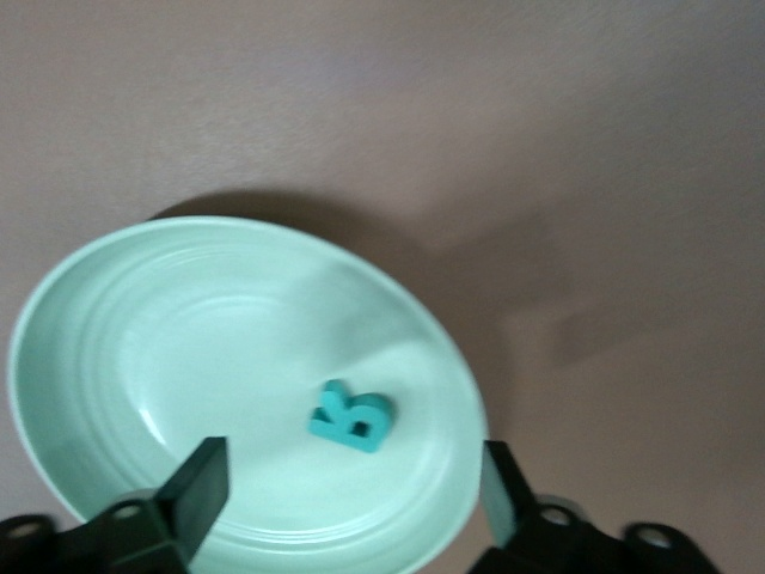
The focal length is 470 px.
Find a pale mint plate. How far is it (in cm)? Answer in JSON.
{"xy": [144, 347], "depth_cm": 20.4}
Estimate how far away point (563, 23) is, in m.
0.149
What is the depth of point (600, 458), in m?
0.216
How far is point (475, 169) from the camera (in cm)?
16.9
